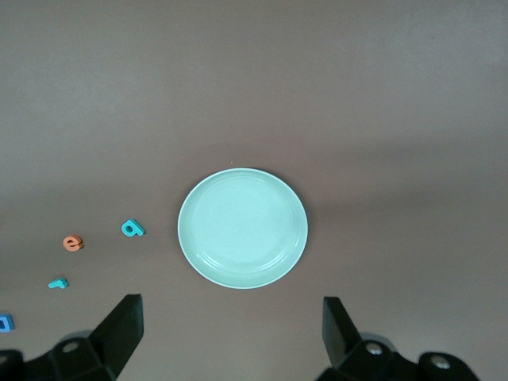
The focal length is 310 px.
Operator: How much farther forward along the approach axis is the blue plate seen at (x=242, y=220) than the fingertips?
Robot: 32.3 centimetres
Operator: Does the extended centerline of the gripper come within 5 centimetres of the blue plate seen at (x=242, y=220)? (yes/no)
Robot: Yes
